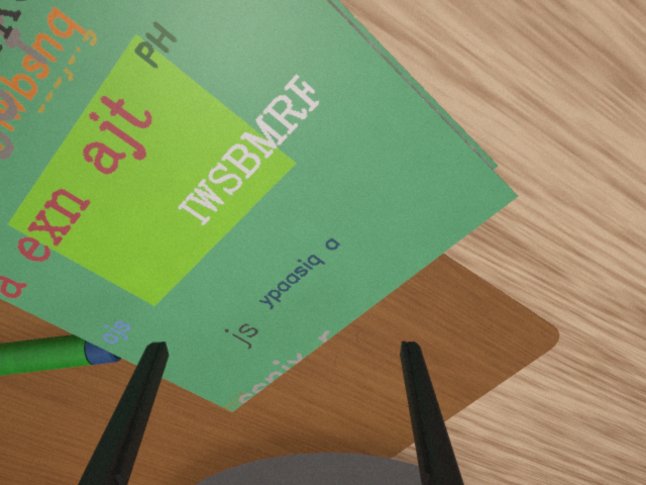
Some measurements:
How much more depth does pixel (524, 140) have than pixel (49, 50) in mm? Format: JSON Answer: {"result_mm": 42}
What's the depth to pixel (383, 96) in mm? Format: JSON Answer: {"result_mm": 135}
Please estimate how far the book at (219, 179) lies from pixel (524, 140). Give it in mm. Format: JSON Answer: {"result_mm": 102}
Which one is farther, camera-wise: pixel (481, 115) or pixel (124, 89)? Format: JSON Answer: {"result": "pixel (481, 115)"}
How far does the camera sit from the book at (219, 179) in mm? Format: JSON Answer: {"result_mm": 149}
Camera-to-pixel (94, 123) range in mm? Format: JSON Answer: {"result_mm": 137}
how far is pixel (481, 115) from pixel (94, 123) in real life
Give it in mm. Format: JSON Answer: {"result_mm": 118}
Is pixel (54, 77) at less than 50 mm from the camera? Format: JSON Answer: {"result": false}
